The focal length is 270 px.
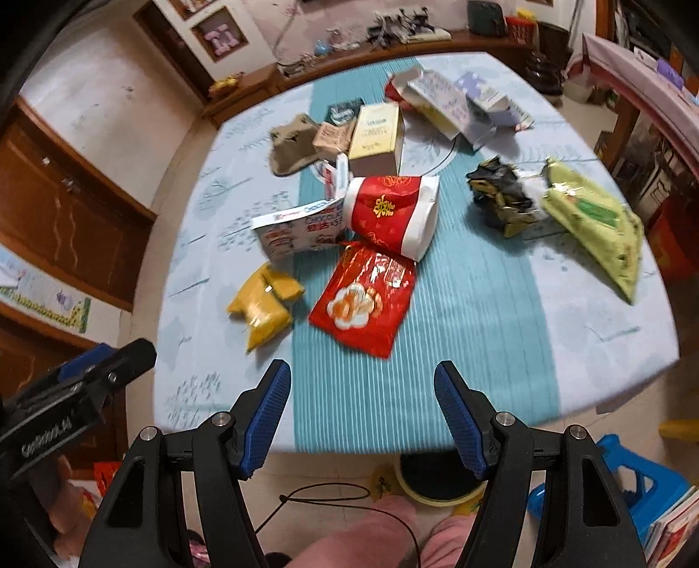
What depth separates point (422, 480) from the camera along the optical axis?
551 millimetres

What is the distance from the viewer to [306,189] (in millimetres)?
297

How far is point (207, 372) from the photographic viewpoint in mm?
252

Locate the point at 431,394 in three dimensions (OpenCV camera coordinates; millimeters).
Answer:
(53, 71, 189)

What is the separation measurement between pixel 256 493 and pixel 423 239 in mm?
1074

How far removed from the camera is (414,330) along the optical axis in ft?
0.685

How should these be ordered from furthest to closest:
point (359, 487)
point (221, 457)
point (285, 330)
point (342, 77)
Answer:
point (359, 487)
point (342, 77)
point (285, 330)
point (221, 457)

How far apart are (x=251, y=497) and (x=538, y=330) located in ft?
3.640

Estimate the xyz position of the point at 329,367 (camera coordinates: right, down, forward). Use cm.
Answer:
(-2.7, 5.6, 21.9)

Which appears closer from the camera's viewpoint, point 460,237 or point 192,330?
point 460,237

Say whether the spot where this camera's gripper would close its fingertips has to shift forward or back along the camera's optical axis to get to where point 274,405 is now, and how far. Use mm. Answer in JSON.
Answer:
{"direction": "back", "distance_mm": 32}

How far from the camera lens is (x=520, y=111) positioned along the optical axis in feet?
0.808

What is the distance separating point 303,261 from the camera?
0.260 meters

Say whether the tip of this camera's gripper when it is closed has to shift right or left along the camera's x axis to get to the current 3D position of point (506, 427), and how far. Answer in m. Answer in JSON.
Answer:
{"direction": "right", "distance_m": 0.048}

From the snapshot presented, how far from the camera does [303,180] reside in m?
0.304

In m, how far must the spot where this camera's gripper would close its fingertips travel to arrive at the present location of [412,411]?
0.086

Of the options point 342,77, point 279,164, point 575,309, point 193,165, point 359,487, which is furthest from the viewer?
point 193,165

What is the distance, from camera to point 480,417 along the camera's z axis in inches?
3.15

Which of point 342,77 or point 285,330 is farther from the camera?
point 342,77

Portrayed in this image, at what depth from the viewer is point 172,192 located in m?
1.712

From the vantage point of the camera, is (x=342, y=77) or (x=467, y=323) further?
(x=342, y=77)

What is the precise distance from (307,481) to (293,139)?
95.5 centimetres

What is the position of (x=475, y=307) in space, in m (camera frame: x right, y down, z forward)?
(0.091, 0.006, 0.200)

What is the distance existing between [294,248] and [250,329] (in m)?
0.084

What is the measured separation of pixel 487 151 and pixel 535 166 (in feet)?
0.193

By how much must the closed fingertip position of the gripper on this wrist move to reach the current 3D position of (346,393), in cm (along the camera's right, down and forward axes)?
(-1.3, 3.9, 7.8)

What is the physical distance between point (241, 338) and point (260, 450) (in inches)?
7.69
